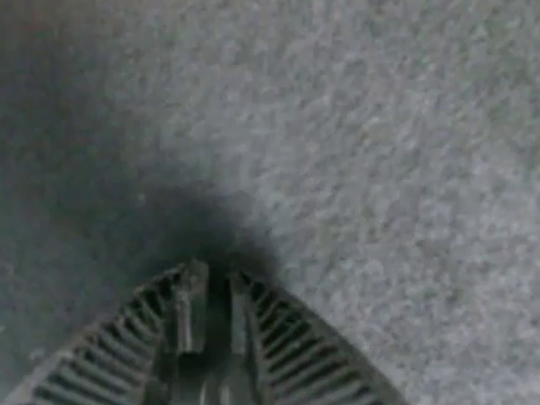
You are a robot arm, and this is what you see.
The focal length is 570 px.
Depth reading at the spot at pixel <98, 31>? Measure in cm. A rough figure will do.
14 cm.
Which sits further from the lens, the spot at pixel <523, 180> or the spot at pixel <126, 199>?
The spot at pixel <126, 199>.
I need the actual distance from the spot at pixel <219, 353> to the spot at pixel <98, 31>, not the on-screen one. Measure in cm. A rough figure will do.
9 cm.
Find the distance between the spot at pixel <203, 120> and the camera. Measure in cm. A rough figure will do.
14 cm.
